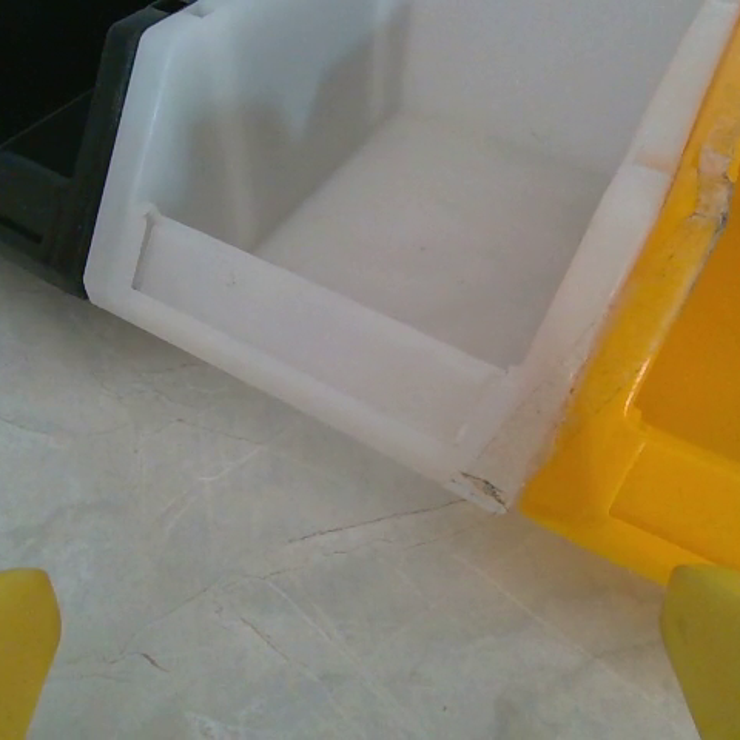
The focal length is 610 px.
### Is the orange-yellow bin near 689,417 on the left or right of the gripper as seen in the photo?
(1) left
(2) right
(2) right

### Does the white bin near 384,207 lie left or right of the jaws?
(1) right
(2) left
(1) right

### How much further along its pointing direction must the tool tip go to reach the level of the white bin near 384,207?
(1) 8 cm
(2) 4 cm
(3) 34 cm
(4) 17 cm
(4) 17 cm

